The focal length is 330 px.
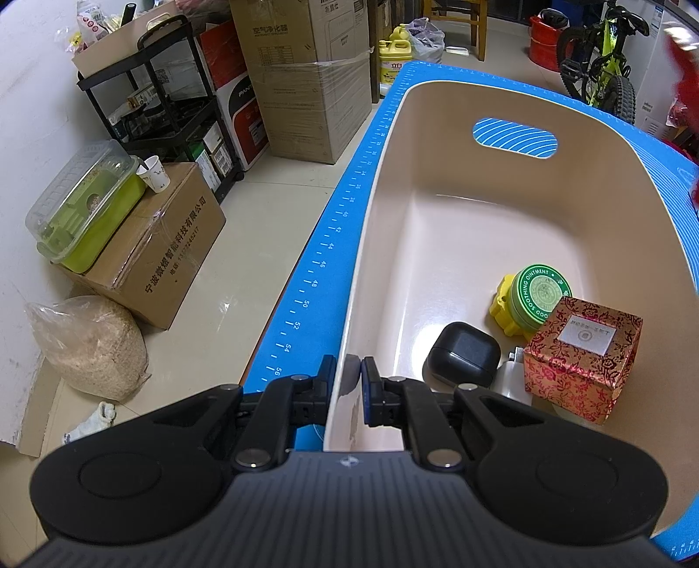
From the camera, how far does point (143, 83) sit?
0.713 meters

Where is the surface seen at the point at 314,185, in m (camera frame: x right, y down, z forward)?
(-0.116, -0.304, 0.959)

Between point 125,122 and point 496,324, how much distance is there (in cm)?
101.1

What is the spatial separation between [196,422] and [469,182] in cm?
29.2

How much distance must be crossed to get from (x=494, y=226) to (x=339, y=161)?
834 mm

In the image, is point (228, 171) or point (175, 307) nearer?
point (175, 307)

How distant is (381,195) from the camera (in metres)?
0.166

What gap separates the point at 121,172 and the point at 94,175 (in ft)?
0.243

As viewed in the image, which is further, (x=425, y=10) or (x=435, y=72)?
(x=425, y=10)

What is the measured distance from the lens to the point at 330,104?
0.831 meters

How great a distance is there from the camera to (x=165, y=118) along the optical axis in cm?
69.2

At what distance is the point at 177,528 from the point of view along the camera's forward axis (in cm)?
3.5

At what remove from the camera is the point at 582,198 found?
241 millimetres

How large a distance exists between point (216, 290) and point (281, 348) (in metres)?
0.644

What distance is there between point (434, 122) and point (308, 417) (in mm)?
242

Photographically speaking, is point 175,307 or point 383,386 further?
point 175,307

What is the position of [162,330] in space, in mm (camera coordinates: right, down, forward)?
(-493, 117, 739)

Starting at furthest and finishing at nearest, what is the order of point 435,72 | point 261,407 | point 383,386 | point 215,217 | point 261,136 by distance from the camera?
point 261,136
point 215,217
point 435,72
point 383,386
point 261,407

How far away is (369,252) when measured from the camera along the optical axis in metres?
0.147

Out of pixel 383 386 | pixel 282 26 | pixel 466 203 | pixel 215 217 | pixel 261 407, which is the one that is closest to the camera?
pixel 261 407

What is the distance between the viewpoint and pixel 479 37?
1.317 m

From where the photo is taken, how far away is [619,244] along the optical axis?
196mm

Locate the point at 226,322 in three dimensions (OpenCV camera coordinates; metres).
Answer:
(-0.302, 0.088, 0.745)
